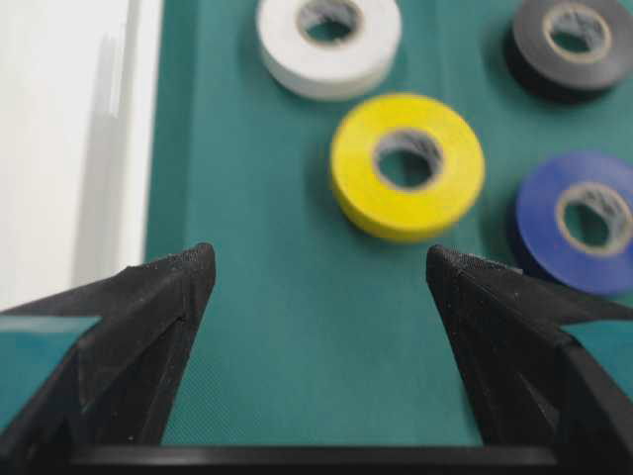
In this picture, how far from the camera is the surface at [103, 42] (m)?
0.347 m
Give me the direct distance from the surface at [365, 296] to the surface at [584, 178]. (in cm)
12.3 cm
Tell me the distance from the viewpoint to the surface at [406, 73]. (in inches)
13.7 in
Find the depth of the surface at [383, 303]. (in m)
0.302 m
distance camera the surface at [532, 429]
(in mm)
120 mm
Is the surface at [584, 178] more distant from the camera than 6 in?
yes
